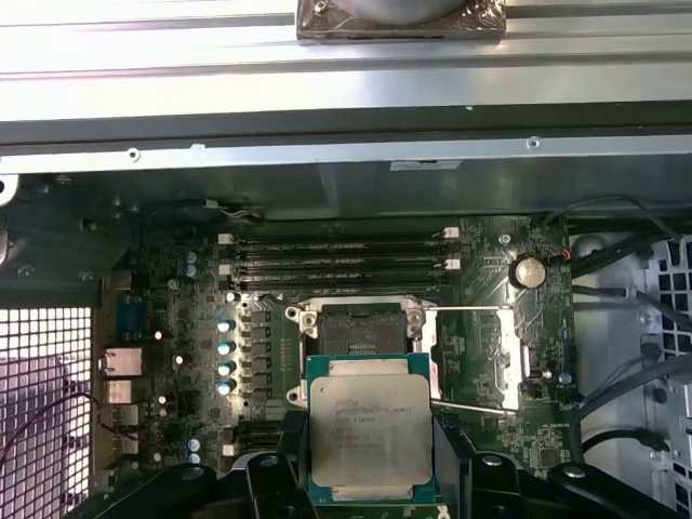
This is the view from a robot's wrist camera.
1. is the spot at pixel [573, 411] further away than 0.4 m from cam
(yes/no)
No.
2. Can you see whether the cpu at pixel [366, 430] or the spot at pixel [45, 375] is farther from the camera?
The spot at pixel [45, 375].
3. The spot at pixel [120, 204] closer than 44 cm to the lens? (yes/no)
Yes.
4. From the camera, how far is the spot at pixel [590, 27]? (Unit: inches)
Approximately 12.6 in.
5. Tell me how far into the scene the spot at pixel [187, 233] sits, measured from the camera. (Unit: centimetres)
Approximately 29.7 cm.
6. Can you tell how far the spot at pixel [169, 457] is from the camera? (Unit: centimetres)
Approximately 28.1 cm.
